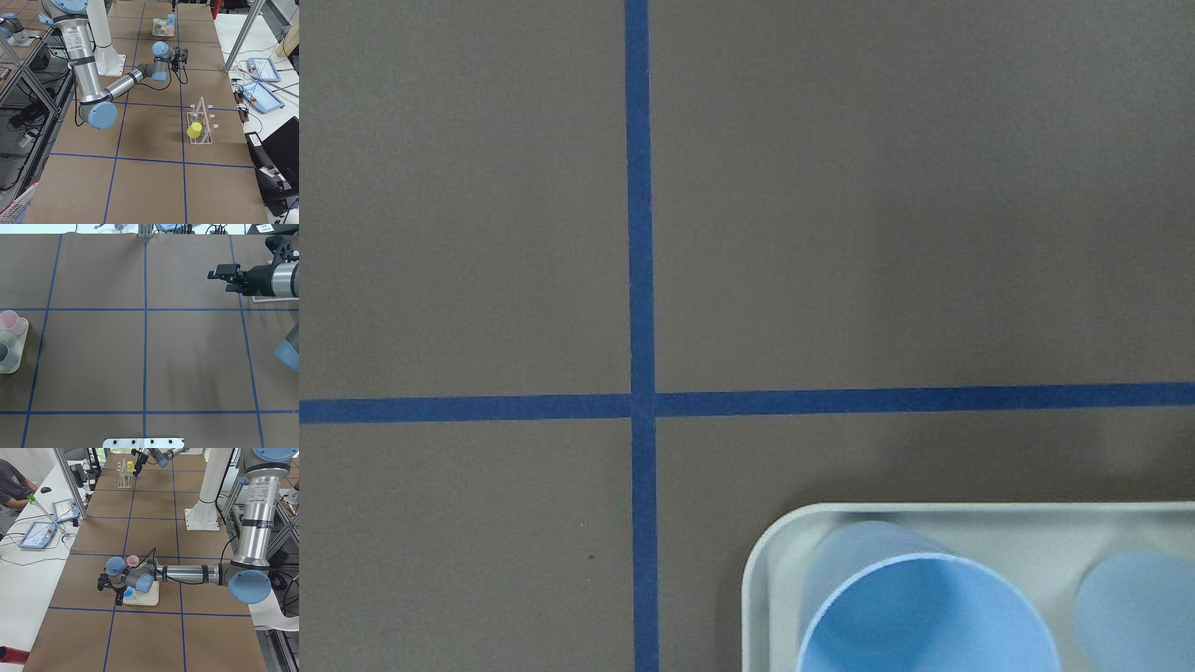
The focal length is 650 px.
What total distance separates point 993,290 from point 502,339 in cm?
20.8

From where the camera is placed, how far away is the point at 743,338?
27.3cm

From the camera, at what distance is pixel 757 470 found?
27.1 cm

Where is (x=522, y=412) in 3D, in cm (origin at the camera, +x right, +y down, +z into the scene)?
(-9.4, 3.0, 27.1)

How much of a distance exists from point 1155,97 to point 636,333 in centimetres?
24.6

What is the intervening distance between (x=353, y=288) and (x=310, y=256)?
0.075ft

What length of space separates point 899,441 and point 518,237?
181 mm

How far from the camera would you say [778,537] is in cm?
26.4

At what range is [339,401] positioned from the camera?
27.0 centimetres

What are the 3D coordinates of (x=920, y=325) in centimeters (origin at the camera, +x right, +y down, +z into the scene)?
(7.3, -0.6, 27.5)

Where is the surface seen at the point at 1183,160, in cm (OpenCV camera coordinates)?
(18.8, -7.8, 27.9)

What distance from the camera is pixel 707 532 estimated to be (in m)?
0.27

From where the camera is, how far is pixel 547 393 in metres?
0.27

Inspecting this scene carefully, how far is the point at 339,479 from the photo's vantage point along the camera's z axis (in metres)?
0.27

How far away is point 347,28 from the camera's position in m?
0.28

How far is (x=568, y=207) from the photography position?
274 millimetres

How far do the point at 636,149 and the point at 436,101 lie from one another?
87 mm

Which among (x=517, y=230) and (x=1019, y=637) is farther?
(x=517, y=230)

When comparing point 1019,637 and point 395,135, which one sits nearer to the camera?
point 1019,637

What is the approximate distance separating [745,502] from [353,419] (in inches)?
6.55
